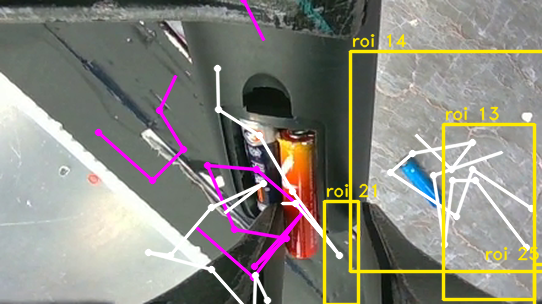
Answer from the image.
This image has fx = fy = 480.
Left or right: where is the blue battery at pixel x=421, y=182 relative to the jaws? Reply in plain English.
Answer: To line up with the blue battery at pixel x=421, y=182, the gripper must shift right.
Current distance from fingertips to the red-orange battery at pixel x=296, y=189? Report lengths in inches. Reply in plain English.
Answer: From the fingertips, the distance to the red-orange battery at pixel x=296, y=189 comes to 0.8 inches.
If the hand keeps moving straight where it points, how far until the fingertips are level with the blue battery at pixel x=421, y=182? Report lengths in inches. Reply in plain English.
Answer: Counting only the direction the gripper points, the blue battery at pixel x=421, y=182 is ahead of the jaw tips by 4.5 inches.
